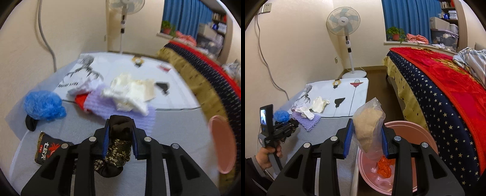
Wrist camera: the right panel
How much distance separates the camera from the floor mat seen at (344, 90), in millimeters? 498 mm
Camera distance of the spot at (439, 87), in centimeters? 22.9 cm
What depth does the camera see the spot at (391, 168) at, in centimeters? 35.8 cm
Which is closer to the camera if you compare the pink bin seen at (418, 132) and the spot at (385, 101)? The pink bin seen at (418, 132)
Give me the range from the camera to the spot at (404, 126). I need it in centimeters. 30.4 cm
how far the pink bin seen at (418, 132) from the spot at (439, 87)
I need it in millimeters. 174 mm
